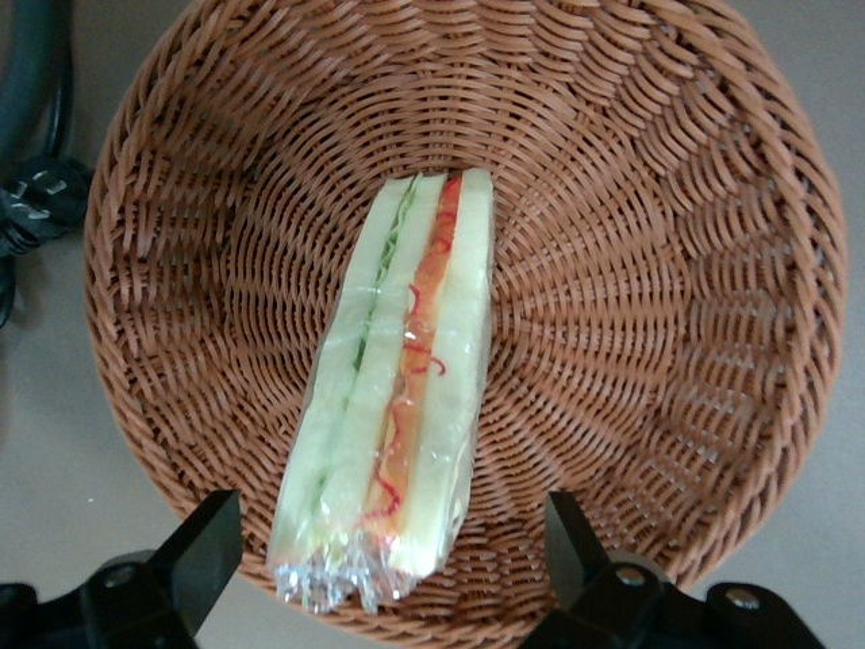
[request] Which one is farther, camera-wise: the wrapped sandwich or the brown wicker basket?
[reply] brown wicker basket
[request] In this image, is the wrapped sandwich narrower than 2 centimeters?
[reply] No.
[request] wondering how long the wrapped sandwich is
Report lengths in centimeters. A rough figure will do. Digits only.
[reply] 15
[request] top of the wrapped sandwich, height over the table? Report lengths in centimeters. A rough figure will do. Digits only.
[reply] 13
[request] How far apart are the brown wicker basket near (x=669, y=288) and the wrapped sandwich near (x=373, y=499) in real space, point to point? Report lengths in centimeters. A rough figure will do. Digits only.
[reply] 15
